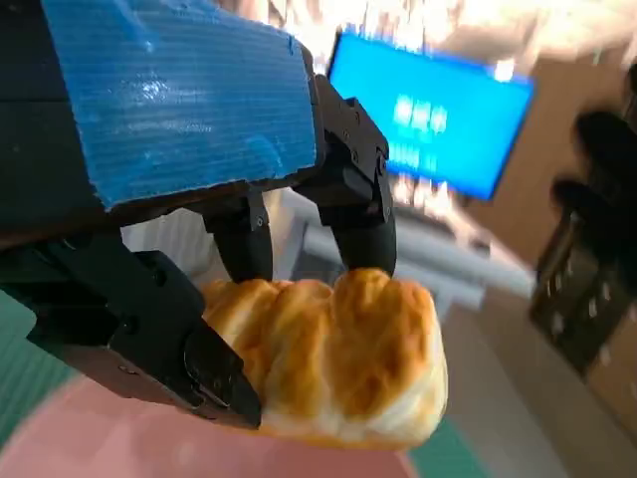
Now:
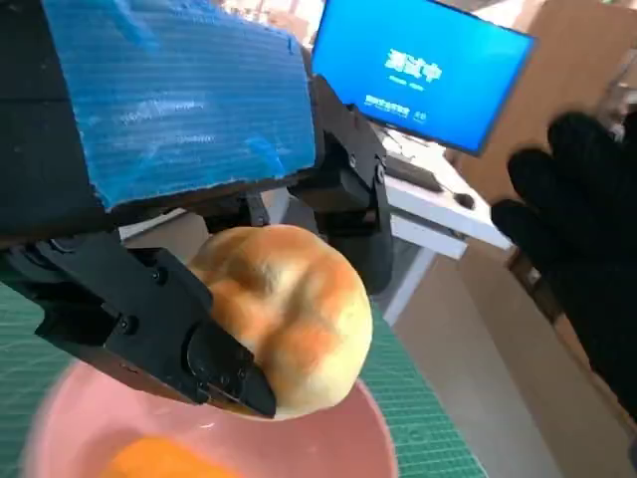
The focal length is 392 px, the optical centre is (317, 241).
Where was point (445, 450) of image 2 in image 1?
out of view
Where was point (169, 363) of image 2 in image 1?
on the gripper
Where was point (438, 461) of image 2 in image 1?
out of view
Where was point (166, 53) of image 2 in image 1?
on the gripper
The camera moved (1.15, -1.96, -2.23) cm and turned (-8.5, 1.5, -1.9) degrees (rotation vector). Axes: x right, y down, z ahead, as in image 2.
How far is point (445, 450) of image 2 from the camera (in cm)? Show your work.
Same point in image 1: out of view, so can't triangulate
Estimated depth: about 38.0 cm
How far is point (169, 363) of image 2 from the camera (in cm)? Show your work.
Same point in image 1: it moves with the camera, so can't triangulate
Estimated depth: about 8.5 cm
